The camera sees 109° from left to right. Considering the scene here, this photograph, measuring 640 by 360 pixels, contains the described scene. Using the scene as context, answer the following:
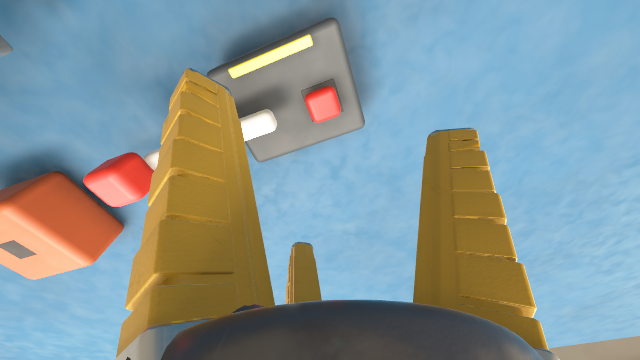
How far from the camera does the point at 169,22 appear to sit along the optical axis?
0.260 meters

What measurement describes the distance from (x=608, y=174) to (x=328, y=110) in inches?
20.16

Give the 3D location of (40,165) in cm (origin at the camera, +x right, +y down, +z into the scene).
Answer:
(-43.4, -2.3, 36.1)

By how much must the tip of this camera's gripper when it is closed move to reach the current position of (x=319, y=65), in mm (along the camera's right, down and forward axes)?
(-1, -114, 104)

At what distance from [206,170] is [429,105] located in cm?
33.2

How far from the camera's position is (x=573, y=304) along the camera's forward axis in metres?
0.659

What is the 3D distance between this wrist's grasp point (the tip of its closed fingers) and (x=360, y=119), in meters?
0.161

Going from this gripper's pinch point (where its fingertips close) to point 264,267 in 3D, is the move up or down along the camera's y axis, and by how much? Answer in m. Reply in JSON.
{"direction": "down", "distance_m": 0.026}

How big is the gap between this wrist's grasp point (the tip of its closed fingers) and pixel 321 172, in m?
0.245

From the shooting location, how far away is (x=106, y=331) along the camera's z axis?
0.686m

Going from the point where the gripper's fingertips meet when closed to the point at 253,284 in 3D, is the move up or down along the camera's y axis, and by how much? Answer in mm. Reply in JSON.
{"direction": "down", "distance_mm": 27}

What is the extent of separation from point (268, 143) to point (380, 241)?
323mm

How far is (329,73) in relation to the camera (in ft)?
0.800

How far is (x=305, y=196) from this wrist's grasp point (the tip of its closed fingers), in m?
0.277

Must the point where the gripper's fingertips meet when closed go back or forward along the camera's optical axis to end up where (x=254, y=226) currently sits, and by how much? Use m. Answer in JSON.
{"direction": "back", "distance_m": 0.072}

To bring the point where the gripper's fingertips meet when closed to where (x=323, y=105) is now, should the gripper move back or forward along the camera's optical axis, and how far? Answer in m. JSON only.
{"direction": "forward", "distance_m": 0.107}

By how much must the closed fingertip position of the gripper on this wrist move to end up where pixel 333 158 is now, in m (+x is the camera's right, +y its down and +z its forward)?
(0.021, -0.030, 0.231)

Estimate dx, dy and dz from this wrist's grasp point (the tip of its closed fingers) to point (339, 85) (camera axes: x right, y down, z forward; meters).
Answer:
(0.020, -0.098, 0.115)

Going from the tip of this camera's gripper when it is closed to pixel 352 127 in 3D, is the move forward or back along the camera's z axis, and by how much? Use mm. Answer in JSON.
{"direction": "forward", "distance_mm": 143}

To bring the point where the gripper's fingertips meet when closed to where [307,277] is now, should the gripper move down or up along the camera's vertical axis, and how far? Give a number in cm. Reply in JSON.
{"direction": "down", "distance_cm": 5.8}
